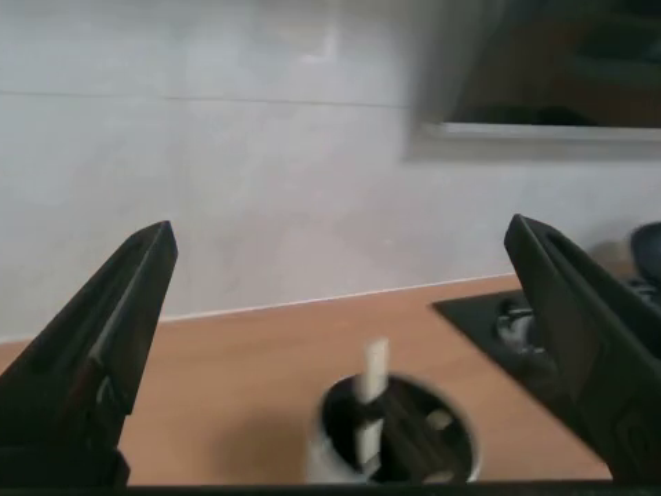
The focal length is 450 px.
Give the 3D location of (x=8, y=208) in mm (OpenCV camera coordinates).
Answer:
(-493, -60, 656)

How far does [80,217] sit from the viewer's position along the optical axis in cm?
70.7

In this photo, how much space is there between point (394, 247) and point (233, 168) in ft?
1.360

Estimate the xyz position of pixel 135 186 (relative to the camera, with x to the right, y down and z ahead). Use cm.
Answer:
(-32.2, -10.1, 72.2)

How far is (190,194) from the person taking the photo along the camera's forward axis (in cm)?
76.6

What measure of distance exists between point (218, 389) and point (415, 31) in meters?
0.692

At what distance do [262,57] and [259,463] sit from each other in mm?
600

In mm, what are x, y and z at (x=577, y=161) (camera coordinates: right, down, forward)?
(595, -207, 1101)

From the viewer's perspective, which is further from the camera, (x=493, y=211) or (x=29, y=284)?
(x=493, y=211)

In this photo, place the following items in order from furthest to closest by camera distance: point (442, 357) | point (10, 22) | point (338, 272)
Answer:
point (338, 272) → point (442, 357) → point (10, 22)

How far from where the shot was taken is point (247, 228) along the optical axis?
0.839m

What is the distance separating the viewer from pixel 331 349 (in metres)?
0.795

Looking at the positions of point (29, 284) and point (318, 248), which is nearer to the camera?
point (29, 284)

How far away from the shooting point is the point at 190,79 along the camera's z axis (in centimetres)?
68.6

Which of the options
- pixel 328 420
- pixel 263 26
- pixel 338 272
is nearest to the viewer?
pixel 328 420

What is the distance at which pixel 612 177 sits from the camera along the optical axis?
118.9 cm

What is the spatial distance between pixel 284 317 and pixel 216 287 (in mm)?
145

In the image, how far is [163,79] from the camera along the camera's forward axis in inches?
26.35

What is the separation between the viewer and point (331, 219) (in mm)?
909

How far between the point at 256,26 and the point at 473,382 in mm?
683

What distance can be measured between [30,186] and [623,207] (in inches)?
56.08

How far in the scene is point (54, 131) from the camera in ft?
2.096
